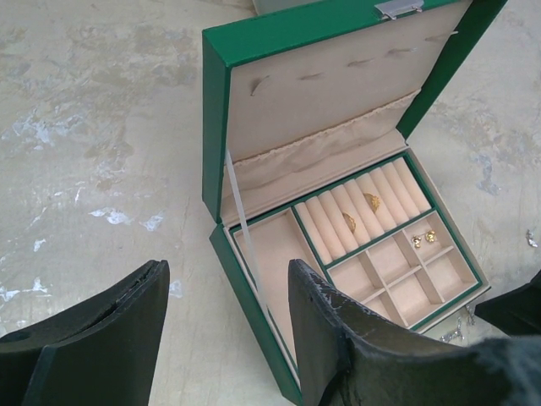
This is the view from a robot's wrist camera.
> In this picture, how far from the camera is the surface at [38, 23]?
384 mm
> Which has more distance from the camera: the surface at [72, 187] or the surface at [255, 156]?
the surface at [72, 187]
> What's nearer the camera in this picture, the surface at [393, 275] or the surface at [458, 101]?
the surface at [393, 275]
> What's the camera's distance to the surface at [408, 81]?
330 mm
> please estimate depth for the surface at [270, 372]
349 mm
